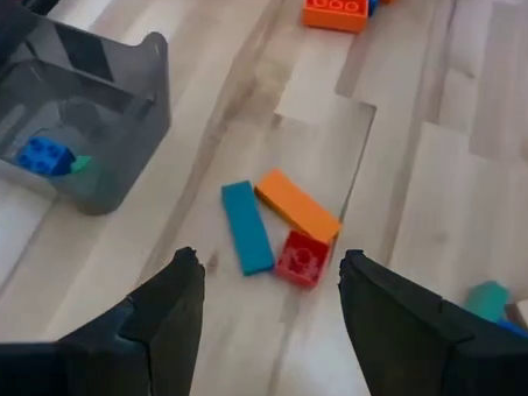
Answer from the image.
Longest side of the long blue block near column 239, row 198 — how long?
7.3 cm

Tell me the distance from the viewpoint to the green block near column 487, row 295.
26.2 cm

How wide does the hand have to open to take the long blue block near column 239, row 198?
2.6 cm

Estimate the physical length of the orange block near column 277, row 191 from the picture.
7.1 cm

